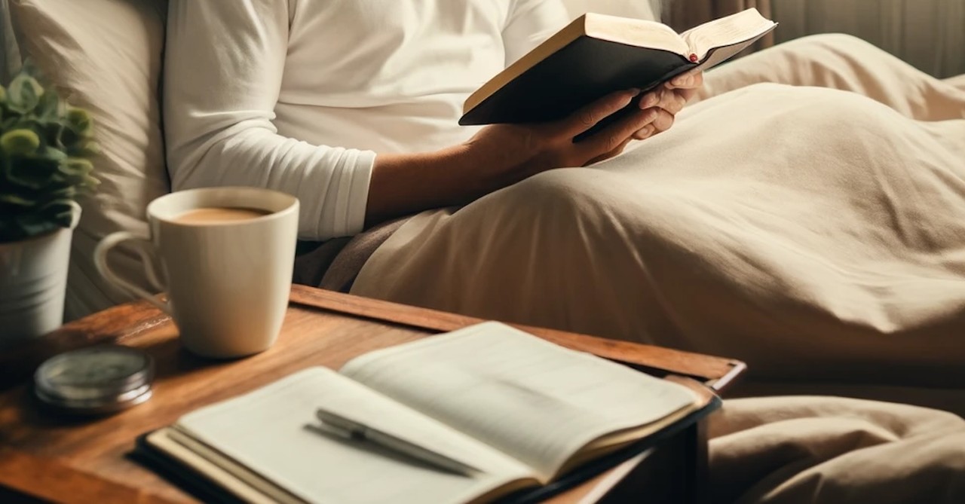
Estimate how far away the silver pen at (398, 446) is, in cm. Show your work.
Opposite edges: (315, 413), (477, 476)
Real size across the line of sight ≈ 9.5 cm
Apparent size = √((477 - 315)² + (476 - 413)²) = 174 px
Focal length ≈ 1020 px
Depth = focal length · real size / apparent size = 1020 · 9.5 / 174 = 55.7 cm
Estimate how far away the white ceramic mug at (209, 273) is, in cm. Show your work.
Opposite edges: (94, 264), (294, 264)
Real size across the line of sight ≈ 13.6 cm
Apparent size = 294 - 94 = 200 px
Depth = focal length · real size / apparent size = 1020 · 13.6 / 200 = 69.4 cm
